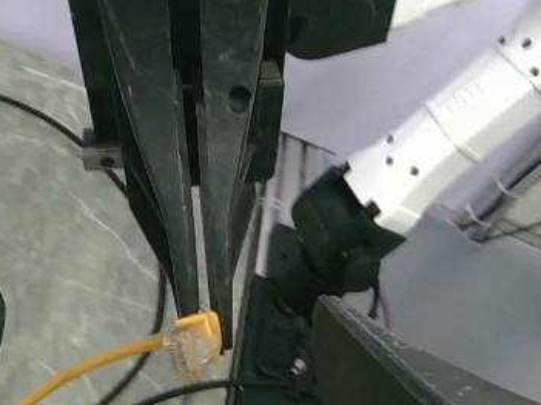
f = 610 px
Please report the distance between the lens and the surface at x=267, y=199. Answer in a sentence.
The surface at x=267, y=199 sits about 71 cm away.
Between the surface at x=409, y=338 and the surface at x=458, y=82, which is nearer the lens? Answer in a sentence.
The surface at x=458, y=82 is nearer.
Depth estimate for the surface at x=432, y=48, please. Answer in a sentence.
It's about 74 cm away.
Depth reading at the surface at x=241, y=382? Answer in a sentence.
The depth is 50 cm.
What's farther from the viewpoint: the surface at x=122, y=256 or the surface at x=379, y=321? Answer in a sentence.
It would be the surface at x=379, y=321.
